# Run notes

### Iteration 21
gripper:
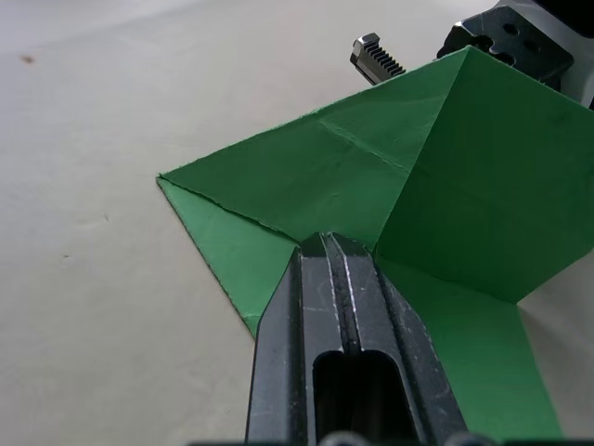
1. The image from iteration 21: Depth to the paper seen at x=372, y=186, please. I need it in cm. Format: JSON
{"value_cm": 10.9}
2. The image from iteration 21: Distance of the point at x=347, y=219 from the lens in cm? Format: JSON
{"value_cm": 11.0}

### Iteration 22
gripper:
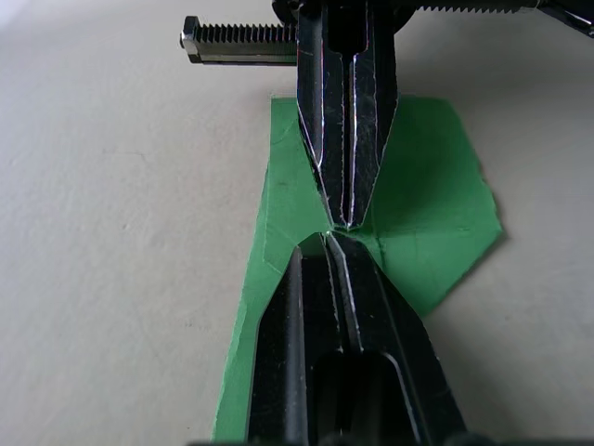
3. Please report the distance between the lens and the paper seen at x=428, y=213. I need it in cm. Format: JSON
{"value_cm": 11.0}
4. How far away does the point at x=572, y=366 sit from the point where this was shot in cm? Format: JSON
{"value_cm": 8.1}
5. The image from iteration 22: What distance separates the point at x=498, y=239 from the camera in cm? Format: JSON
{"value_cm": 10.1}
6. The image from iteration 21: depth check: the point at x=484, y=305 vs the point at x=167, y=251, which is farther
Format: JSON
{"value": "point at x=484, y=305"}
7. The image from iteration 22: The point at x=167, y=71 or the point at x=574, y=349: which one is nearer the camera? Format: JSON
{"value": "point at x=574, y=349"}
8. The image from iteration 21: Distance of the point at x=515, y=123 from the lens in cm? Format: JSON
{"value_cm": 9.6}
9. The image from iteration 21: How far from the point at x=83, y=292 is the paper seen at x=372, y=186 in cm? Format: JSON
{"value_cm": 8.5}
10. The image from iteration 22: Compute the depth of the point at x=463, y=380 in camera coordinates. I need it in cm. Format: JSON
{"value_cm": 8.1}
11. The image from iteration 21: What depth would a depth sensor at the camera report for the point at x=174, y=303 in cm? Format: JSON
{"value_cm": 9.9}
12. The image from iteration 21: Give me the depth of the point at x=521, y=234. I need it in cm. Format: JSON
{"value_cm": 11.4}
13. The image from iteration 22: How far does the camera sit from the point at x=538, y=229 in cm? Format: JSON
{"value_cm": 10.2}
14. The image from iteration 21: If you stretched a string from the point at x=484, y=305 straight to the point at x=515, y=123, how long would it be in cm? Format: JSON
{"value_cm": 6.8}
